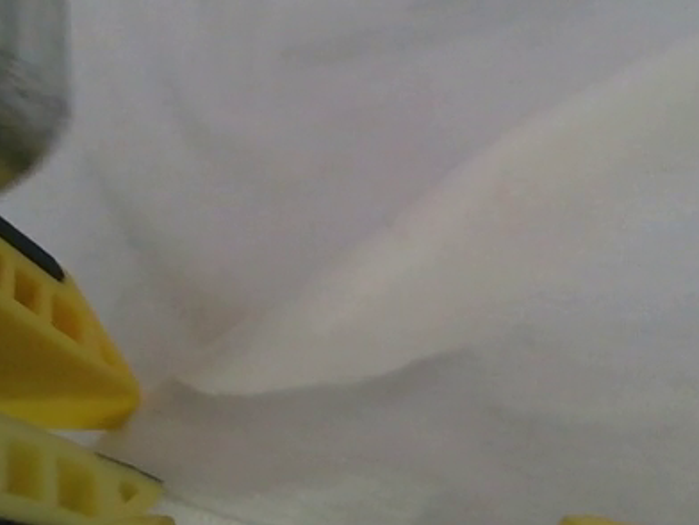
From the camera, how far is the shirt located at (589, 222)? 16.5 cm
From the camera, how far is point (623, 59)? 17.6 cm
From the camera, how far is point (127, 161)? 24.0 cm
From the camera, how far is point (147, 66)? 25.2 cm
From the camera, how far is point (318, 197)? 20.1 cm
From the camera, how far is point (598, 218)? 16.5 cm
